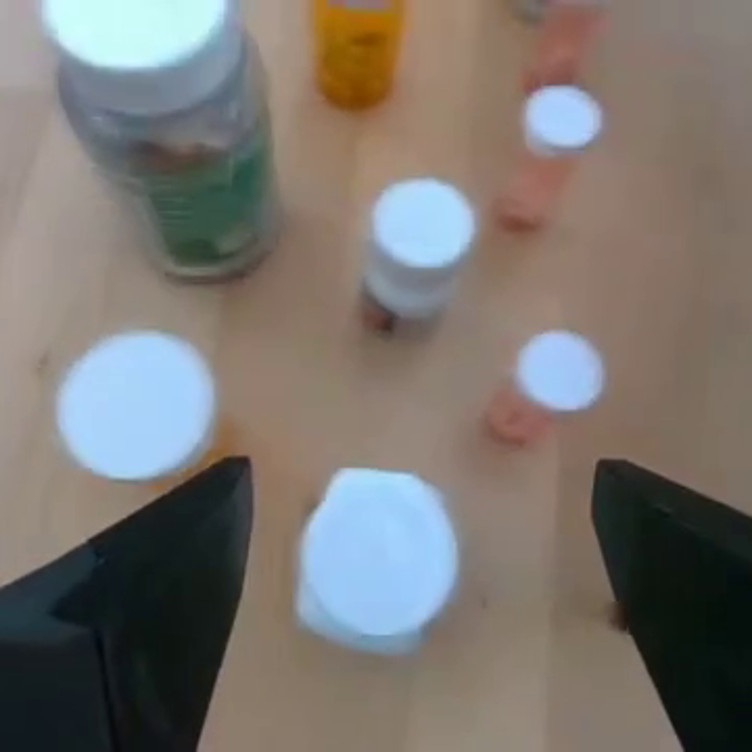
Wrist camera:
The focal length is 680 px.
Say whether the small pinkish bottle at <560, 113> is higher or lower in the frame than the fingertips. The small pinkish bottle at <560, 113> is higher in the frame.
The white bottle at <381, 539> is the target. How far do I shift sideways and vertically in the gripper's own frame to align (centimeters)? In the end effector's frame, pointing the fingers straight at the white bottle at <381, 539> calls for a shift of 0.5 cm left and 3.9 cm down.
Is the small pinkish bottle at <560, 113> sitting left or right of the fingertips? Should be right.
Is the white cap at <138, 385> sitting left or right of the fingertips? Should be left.
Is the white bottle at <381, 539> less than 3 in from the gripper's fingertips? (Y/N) Y
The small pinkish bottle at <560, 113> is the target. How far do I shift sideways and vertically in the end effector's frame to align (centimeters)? It's 5.9 cm right and 5.9 cm up in the gripper's frame.
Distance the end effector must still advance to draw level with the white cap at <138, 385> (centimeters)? Looks like 8.1 cm.
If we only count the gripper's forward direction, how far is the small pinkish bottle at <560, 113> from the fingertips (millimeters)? 155 mm in the pointing direction.
